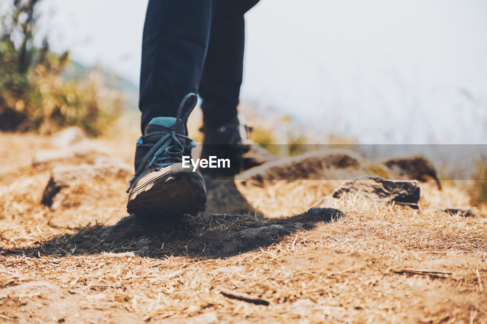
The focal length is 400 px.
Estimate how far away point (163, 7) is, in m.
0.585
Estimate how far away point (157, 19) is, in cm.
58.6
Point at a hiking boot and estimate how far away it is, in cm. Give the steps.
Location: (165, 170)
Edge pixels: (161, 217), (188, 94)
Apparent size = √((188 − 161)² + (217 − 94)²) = 126 px
Real size ≈ 17.2 cm
Distance = focal length × real size ÷ apparent size = 400 × 17.2 ÷ 126 = 54.6 cm
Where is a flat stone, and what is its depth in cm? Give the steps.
Location: (381, 190)
Edge pixels: (338, 187), (420, 192)
Apparent size = √((420 − 338)² + (192 − 187)²) = 82 px
Real size ≈ 14.9 cm
Distance = focal length × real size ÷ apparent size = 400 × 14.9 ÷ 82 = 72.7 cm
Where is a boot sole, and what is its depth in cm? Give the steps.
Location: (169, 199)
Edge pixels: (126, 207), (205, 192)
Apparent size = √((205 − 126)² + (207 − 192)²) = 80 px
Real size ≈ 10.6 cm
Distance = focal length × real size ÷ apparent size = 400 × 10.6 ÷ 80 = 53.0 cm
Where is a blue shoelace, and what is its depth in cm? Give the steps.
Location: (166, 143)
Edge pixels: (128, 192), (196, 95)
Apparent size = √((196 − 128)² + (192 − 95)²) = 118 px
Real size ≈ 16.9 cm
Distance = focal length × real size ÷ apparent size = 400 × 16.9 ÷ 118 = 57.3 cm
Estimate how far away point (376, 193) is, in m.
0.727
